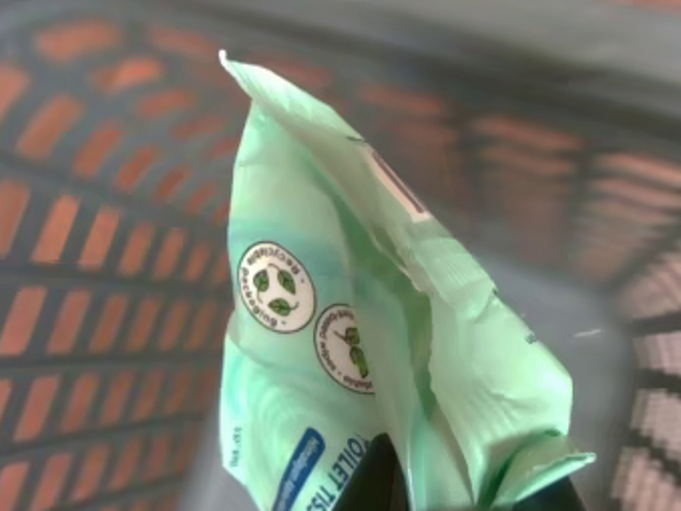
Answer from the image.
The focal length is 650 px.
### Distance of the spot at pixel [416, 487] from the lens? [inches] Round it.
About 3 in

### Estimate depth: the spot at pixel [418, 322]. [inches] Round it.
About 3 in

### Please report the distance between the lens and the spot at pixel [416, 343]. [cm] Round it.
About 8 cm

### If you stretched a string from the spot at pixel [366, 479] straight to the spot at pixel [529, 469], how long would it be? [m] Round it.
About 0.02 m

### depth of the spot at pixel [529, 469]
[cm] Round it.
About 7 cm

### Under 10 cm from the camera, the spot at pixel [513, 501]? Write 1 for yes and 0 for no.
1

